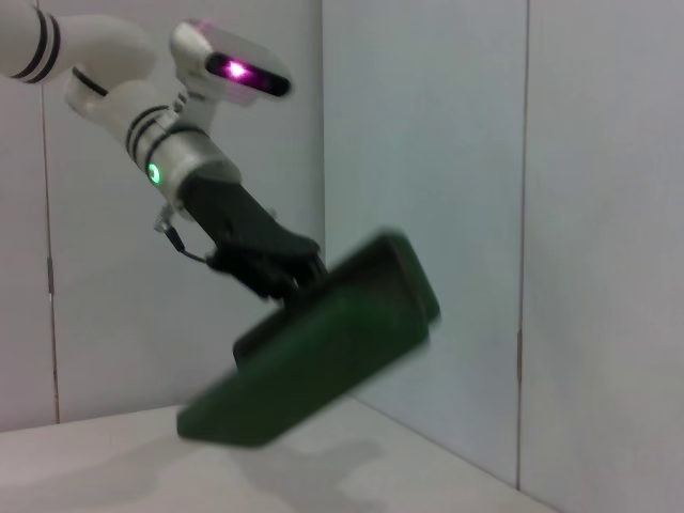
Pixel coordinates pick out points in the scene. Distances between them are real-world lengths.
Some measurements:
measured distance the spot at (537,435) to the spot at (502,423):
44 mm
sensor-to-spot at (492,179) distance:
613 mm
camera proximity the spot at (424,103) vs the spot at (549,347):
The spot at (549,347)
the spot at (488,43) range from camera:
607 mm
the spot at (502,423) range from camera:
620 mm
Euclidean distance the spot at (549,347) to the spot at (492,179):
165 mm
point-to-point distance the spot at (424,103)–the spot at (488,43):
109 mm
sensor-to-spot at (469,290) distance:
652 mm
